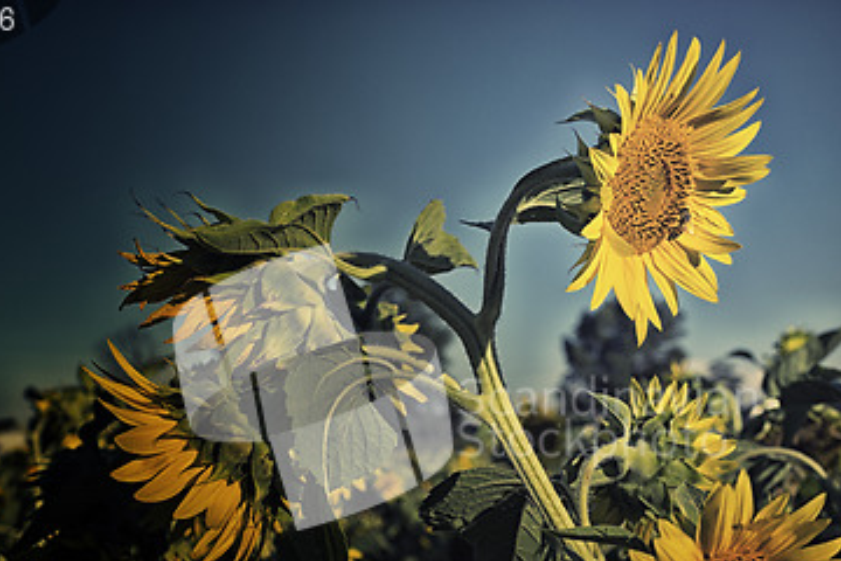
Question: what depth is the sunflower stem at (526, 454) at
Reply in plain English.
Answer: 19.7 inches or so.

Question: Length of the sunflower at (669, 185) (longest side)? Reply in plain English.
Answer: Around 6.3 inches long.

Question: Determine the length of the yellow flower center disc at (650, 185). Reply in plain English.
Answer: Roughly 2.6 inches at its longest.

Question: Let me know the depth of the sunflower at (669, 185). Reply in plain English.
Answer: That's 19.1 inches.

